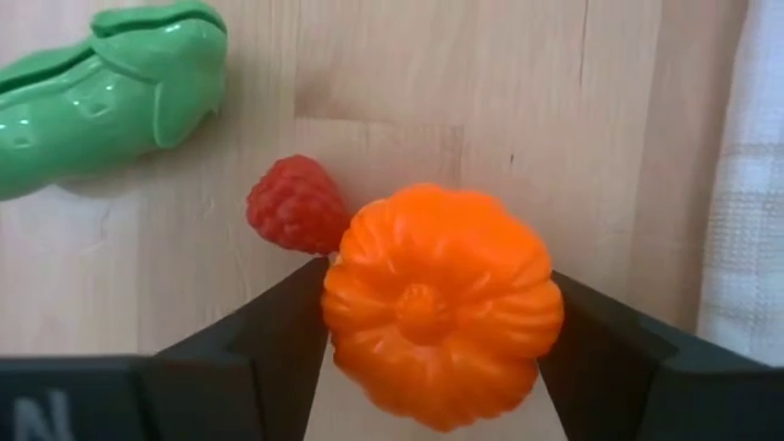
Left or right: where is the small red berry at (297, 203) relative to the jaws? For alignment with the small red berry at (297, 203), the direction of travel is left.
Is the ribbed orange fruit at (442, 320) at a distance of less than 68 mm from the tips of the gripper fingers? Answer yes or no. Yes
